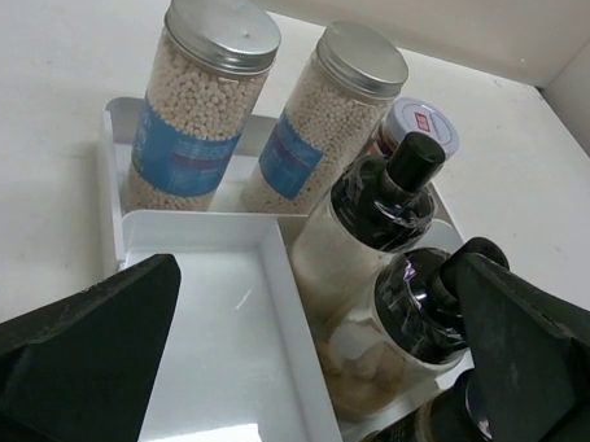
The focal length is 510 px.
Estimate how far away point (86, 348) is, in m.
0.096
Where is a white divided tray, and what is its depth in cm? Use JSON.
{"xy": [244, 436], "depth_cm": 27.8}
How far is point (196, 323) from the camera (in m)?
0.306
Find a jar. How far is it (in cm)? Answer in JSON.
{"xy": [218, 46], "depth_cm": 24.0}
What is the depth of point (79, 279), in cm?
29.4
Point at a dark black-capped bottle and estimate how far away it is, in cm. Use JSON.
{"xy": [376, 211], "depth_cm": 27.2}
